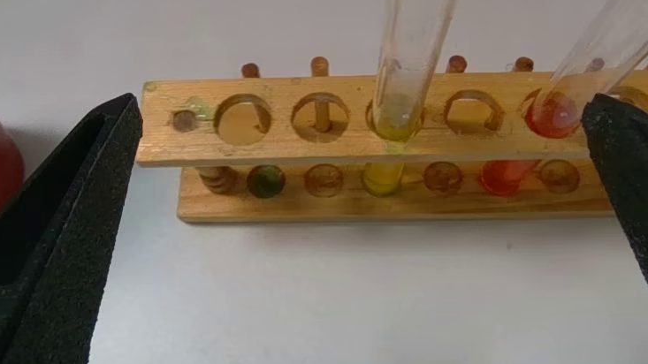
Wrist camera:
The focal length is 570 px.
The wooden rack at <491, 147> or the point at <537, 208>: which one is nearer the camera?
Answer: The wooden rack at <491, 147>, I think.
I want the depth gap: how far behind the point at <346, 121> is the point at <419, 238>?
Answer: Depth difference is 7.0 centimetres.
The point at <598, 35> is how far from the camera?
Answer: About 17.6 centimetres.
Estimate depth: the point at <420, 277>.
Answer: Approximately 29.5 centimetres.
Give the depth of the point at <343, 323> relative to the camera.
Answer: Roughly 28.7 centimetres.
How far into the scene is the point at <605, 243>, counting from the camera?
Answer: 29.9 centimetres, roughly.
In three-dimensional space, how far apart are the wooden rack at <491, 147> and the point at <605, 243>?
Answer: Estimated: 11.6 centimetres.
